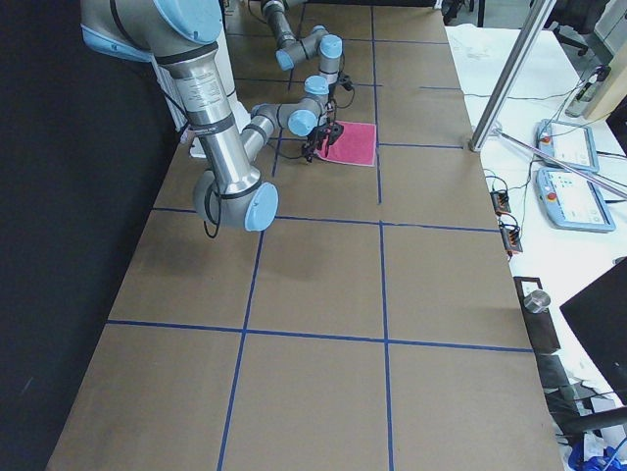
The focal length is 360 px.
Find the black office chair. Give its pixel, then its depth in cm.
(582, 16), 296.4 cm
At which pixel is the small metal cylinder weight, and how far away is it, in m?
(539, 300), 1.087 m
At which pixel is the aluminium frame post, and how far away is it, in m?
(538, 15), 1.018 m
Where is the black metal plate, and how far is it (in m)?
(541, 328), 1.063 m
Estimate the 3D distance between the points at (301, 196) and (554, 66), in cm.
171.6
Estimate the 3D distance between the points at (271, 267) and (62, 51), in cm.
77.2
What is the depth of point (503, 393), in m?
0.93
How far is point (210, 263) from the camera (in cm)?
114.7
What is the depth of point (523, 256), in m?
1.28
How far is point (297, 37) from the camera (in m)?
1.37
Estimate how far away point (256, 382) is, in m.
0.94
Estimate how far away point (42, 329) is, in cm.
91.0
